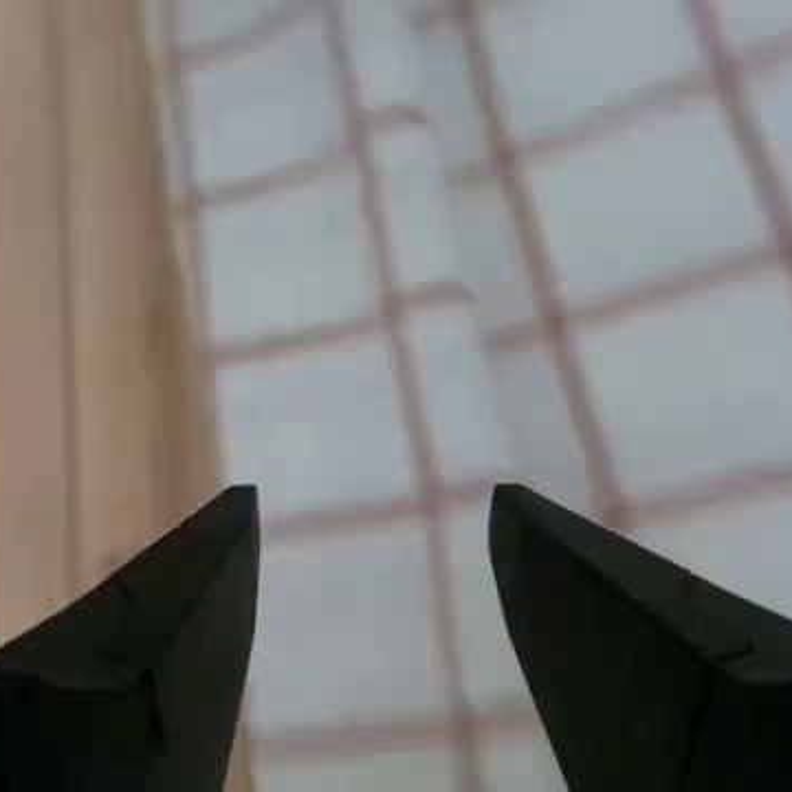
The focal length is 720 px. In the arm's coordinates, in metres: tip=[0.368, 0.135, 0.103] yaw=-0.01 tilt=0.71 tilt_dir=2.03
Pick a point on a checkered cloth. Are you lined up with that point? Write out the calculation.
Checkered cloth: at (601, 238)
Where the gripper would land, going straight down: (490, 552)
Error right in the picture ≈ 0.038 m
Error up in the picture ≈ 0.090 m
Picture right, in the arm's axes = (cos(yaw), sin(yaw)) = (cos(-0.01), sin(-0.01)) = (1.000, -0.010)
Picture up, in the arm's axes = (-sin(yaw), cos(yaw)) = (0.010, 1.000)
Move = error right × picture right + error up × picture up = 0.038 × (1.000, -0.010) + 0.090 × (0.010, 1.000) = (0.039, 0.090) m
Goal = tip + move = (0.368, 0.135) + (0.039, 0.090) = (0.407, 0.225) m
Length of the move = √(0.039² + 0.090²) = 0.098 m
Lined up (within 0.02 m)? 0.098 ≥ 0.02, so no
